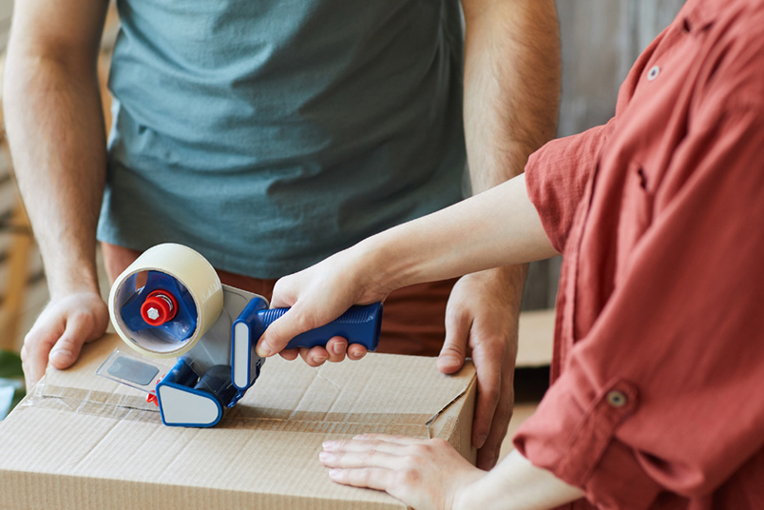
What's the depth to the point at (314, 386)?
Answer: about 119.5 centimetres
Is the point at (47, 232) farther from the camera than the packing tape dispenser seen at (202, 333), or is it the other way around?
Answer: the point at (47, 232)
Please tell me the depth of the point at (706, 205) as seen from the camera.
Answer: about 85.2 centimetres
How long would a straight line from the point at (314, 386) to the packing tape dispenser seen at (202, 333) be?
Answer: about 13.8 centimetres
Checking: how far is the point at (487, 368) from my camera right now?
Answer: about 122.3 centimetres
